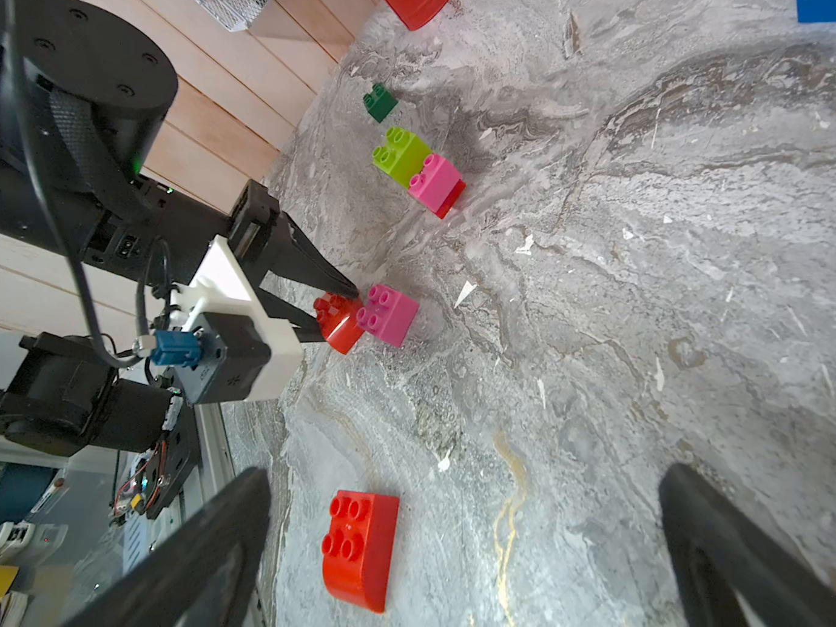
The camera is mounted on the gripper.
1. From the camera's view, which way should the gripper move to get away from the lime green brick at <400, 158>: left or right?
Right.
2. Scanning the camera image from right to left, does the lime green brick at <400, 158> show up later than the gripper?
Yes.
